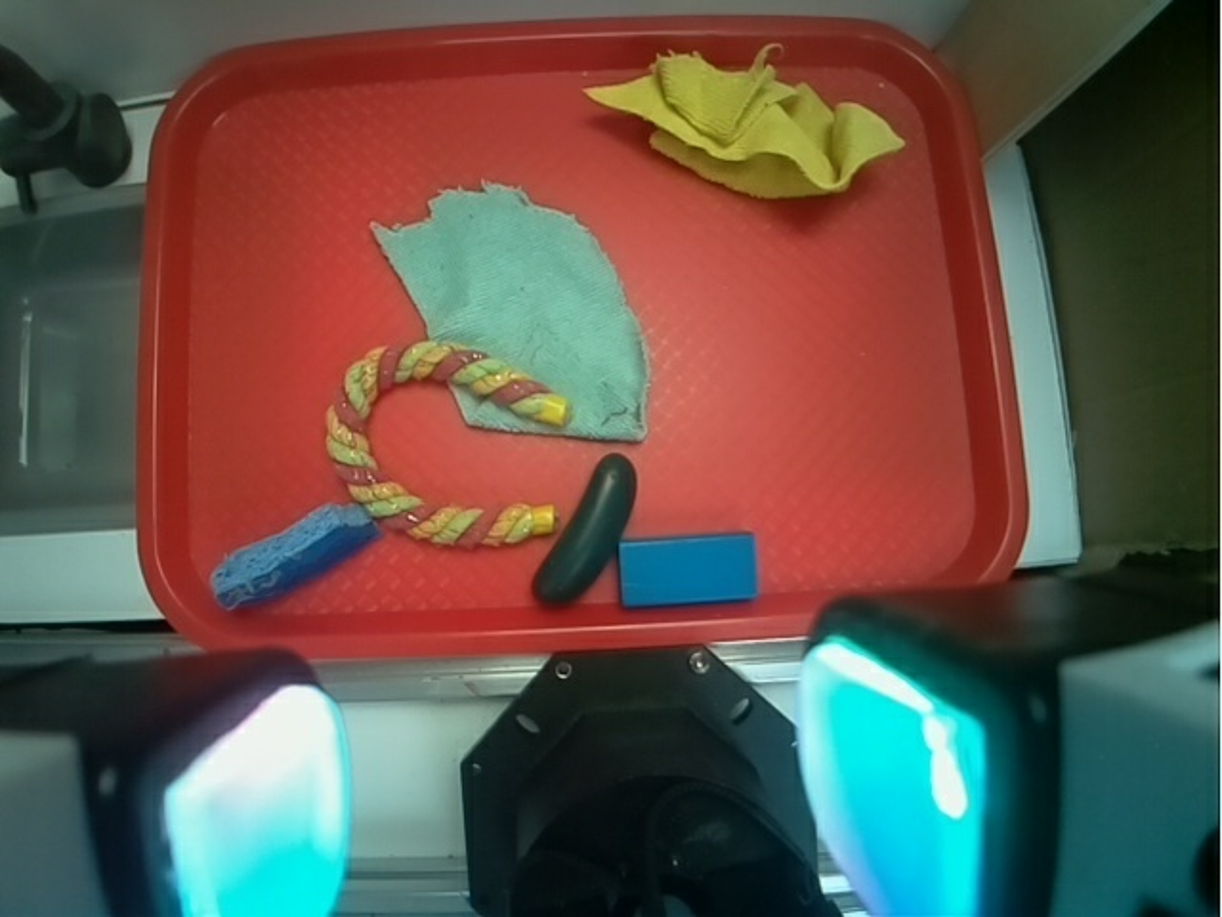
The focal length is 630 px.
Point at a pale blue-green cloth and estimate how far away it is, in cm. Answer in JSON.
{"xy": [526, 308], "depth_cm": 30.2}
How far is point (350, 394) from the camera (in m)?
0.295
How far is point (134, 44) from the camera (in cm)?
29.3
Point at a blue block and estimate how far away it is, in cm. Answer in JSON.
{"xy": [686, 566], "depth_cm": 28.4}
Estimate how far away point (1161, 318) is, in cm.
25.6
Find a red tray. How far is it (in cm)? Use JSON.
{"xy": [573, 48], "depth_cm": 31.1}
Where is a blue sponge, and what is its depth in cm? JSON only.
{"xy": [291, 556], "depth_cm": 27.7}
